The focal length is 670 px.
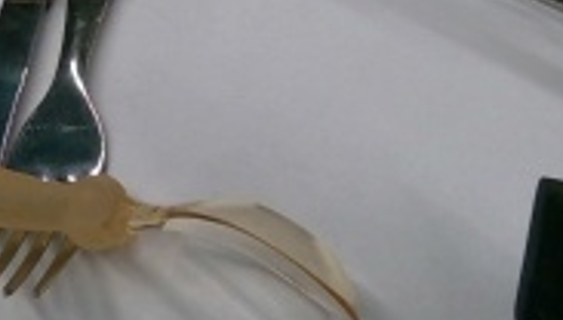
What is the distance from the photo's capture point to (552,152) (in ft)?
0.541

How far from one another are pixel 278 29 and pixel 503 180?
70mm

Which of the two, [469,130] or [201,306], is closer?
[201,306]

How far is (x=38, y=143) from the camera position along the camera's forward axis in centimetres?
15.4

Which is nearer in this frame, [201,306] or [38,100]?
[201,306]

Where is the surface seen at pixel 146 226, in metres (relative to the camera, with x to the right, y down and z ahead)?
(-0.027, 0.013, 0.132)

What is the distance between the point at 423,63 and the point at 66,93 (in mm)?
93

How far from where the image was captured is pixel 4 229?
129 mm

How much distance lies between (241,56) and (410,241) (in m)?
0.067

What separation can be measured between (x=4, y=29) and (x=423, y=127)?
0.113 meters

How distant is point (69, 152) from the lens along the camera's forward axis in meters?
0.153

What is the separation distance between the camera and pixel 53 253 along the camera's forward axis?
0.137 meters

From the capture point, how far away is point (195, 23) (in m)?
0.187

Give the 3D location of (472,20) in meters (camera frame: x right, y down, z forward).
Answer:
(0.051, -0.038, 0.192)

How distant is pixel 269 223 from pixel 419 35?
0.074 meters

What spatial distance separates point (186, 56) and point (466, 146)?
7.4 cm

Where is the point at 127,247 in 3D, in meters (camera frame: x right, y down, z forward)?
(-0.034, 0.019, 0.143)

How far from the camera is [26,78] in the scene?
166mm

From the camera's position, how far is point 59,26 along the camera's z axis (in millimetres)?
180

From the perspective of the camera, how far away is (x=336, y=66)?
179 millimetres
